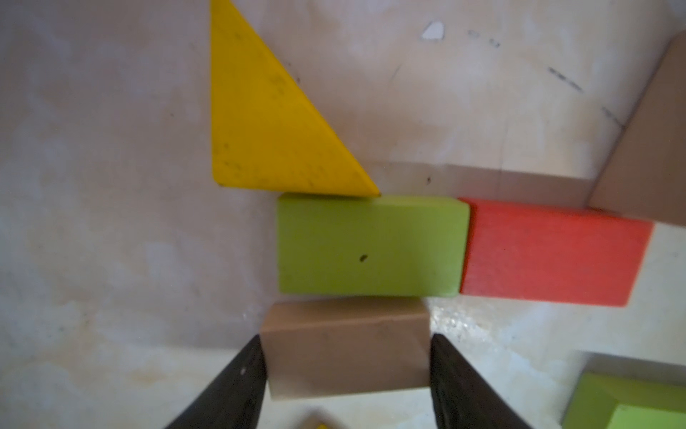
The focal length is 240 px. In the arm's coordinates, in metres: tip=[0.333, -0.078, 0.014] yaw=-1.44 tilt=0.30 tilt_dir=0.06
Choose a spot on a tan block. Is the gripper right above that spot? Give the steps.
Tan block: pixel (347, 357)
Spot straight below the gripper: (347, 348)
Gap right in the picture ≈ 0.000 m
Gap up in the picture ≈ 0.008 m (measured parallel to the ground, though from here the point appears below the landing spot)
Picture right, in the arm's axes = (cos(yaw), sin(yaw)) = (cos(-1.44), sin(-1.44)) = (0.130, -0.991)
Picture up, in the arm's axes = (-sin(yaw), cos(yaw)) = (0.991, 0.130)
Move = gap right · picture right + gap up · picture up = 0.000 · (0.130, -0.991) + 0.008 · (0.991, 0.130) = (0.008, 0.001) m
Goal = tip + move = (0.333, -0.078) + (0.008, 0.001) = (0.341, -0.077) m
Length of the move = √(0.008² + 0.001²) = 0.008 m
Lined up (within 0.02 m)? 0.008 < 0.02, so yes
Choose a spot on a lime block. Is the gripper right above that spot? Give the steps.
Lime block: pixel (371, 245)
Spot straight below the gripper: (347, 348)
Gap right in the picture ≈ 0.008 m
Gap up in the picture ≈ 0.043 m
Picture right, in the arm's axes = (cos(yaw), sin(yaw)) = (cos(-1.44), sin(-1.44)) = (0.130, -0.991)
Picture up, in the arm's axes = (-sin(yaw), cos(yaw)) = (0.991, 0.130)
Move = gap right · picture right + gap up · picture up = 0.008 · (0.130, -0.991) + 0.043 · (0.991, 0.130) = (0.044, -0.002) m
Goal = tip + move = (0.333, -0.078) + (0.044, -0.002) = (0.377, -0.080) m
Length of the move = √(0.044² + (-0.002)²) = 0.044 m
Lined up (within 0.02 m)? 0.044 ≥ 0.02, so no
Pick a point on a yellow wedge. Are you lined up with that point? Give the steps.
Yellow wedge: pixel (274, 123)
Spot straight below the gripper: (347, 348)
Gap right in the picture ≈ -0.017 m
Gap up in the picture ≈ 0.076 m
Picture right, in the arm's axes = (cos(yaw), sin(yaw)) = (cos(-1.44), sin(-1.44)) = (0.130, -0.991)
Picture up, in the arm's axes = (-sin(yaw), cos(yaw)) = (0.991, 0.130)
Move = gap right · picture right + gap up · picture up = -0.017 · (0.130, -0.991) + 0.076 · (0.991, 0.130) = (0.073, 0.027) m
Goal = tip + move = (0.333, -0.078) + (0.073, 0.027) = (0.406, -0.051) m
Length of the move = √(0.073² + 0.027²) = 0.078 m
Lined up (within 0.02 m)? 0.078 ≥ 0.02, so no
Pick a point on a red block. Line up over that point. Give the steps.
Red block: pixel (553, 256)
Spot straight below the gripper: (347, 348)
Gap right in the picture ≈ 0.067 m
Gap up in the picture ≈ 0.040 m
Picture right, in the arm's axes = (cos(yaw), sin(yaw)) = (cos(-1.44), sin(-1.44)) = (0.130, -0.991)
Picture up, in the arm's axes = (-sin(yaw), cos(yaw)) = (0.991, 0.130)
Move = gap right · picture right + gap up · picture up = 0.067 · (0.130, -0.991) + 0.040 · (0.991, 0.130) = (0.048, -0.061) m
Goal = tip + move = (0.333, -0.078) + (0.048, -0.061) = (0.381, -0.139) m
Length of the move = √(0.048² + (-0.061)²) = 0.078 m
Lined up before the move (within 0.02 m)? 0.078 ≥ 0.02, so no
